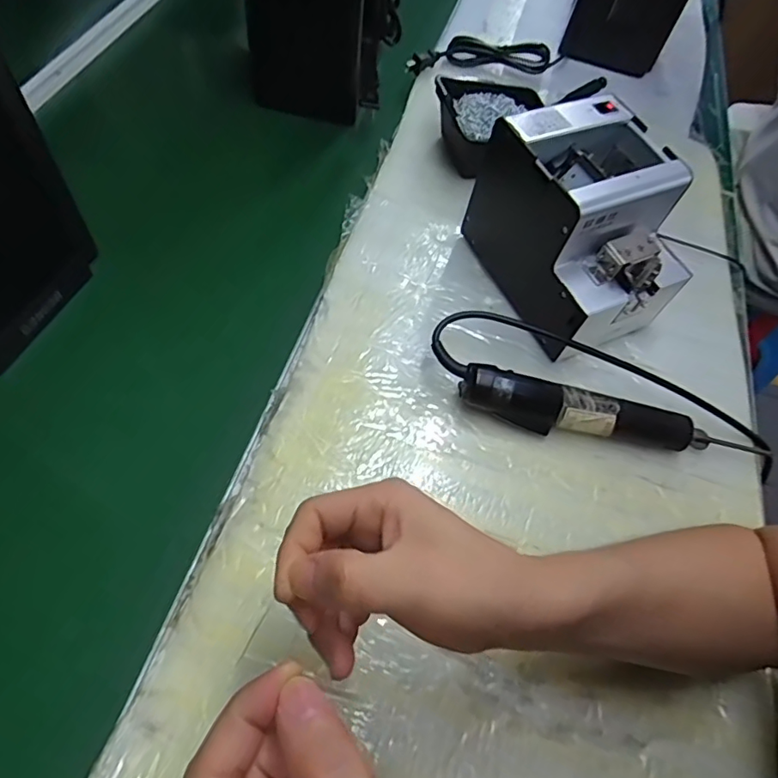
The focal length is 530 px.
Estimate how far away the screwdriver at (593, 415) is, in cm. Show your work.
Edges: (463, 379), (762, 454)
Physical size across the line of sight ≈ 26.4 cm
Apparent size = √((762 − 463)² + (454 − 379)²) = 308 px
Depth = focal length × physical size ÷ apparent size = 530 × 26.4 ÷ 308 = 45.4 cm
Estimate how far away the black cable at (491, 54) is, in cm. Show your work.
Edges: (409, 59), (562, 59)
Physical size across the line of sight ≈ 21.1 cm
Apparent size = 562 − 409 = 153 px
Depth = focal length × physical size ÷ apparent size = 530 × 21.1 ÷ 153 = 73.1 cm
